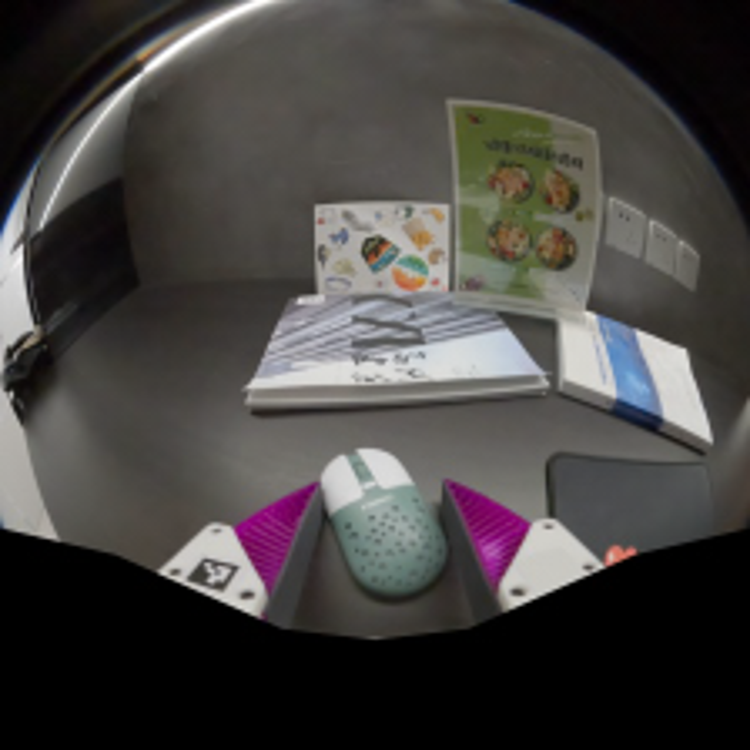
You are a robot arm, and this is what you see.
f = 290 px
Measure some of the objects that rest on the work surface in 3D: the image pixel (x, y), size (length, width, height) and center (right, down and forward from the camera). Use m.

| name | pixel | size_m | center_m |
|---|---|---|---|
| green computer mouse | [386, 530] | [0.089, 0.051, 0.049] | [0.004, 0.090, 0.154] |

